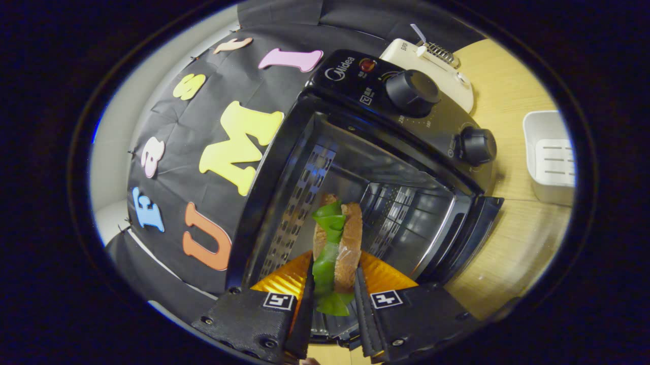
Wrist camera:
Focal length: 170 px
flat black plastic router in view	N.
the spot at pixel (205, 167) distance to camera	19.7 inches.
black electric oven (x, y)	(401, 116)
